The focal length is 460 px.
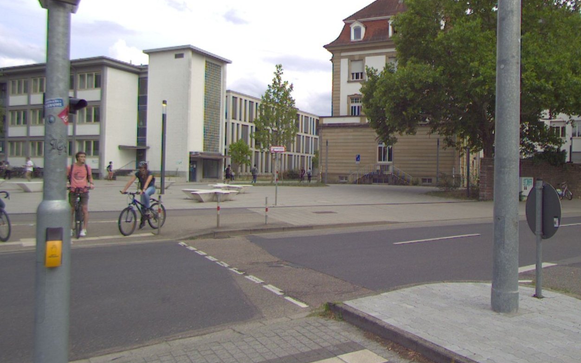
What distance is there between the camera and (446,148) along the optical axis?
42222mm

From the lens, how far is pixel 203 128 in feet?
161

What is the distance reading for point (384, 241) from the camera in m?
9.51

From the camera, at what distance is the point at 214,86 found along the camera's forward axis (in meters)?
50.3

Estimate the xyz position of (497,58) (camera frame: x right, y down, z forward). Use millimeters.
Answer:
(2001, -1146, 4208)

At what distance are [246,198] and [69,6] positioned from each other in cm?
1664

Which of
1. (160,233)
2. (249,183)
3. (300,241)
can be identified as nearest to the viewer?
(300,241)

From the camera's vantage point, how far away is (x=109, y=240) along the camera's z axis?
10170 mm

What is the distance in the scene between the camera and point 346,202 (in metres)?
18.5

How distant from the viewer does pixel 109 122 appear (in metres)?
46.7

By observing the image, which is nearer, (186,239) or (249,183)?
(186,239)

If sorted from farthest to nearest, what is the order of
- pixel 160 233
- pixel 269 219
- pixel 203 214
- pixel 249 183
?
pixel 249 183 > pixel 203 214 > pixel 269 219 > pixel 160 233

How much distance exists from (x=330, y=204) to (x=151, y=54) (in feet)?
120

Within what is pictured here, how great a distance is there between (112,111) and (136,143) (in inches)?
163

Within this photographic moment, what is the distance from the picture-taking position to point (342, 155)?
156ft

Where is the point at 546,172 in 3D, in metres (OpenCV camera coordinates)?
(16.29, -0.50, 27.58)

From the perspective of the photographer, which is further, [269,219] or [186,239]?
[269,219]

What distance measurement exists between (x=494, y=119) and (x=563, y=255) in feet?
16.3

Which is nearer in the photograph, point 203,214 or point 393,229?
point 393,229

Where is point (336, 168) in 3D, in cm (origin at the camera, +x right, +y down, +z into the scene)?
(485, -135, 4770)

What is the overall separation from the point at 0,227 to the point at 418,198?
53.8 feet

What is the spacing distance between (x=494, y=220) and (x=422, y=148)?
133 ft

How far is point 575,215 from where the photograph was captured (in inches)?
618
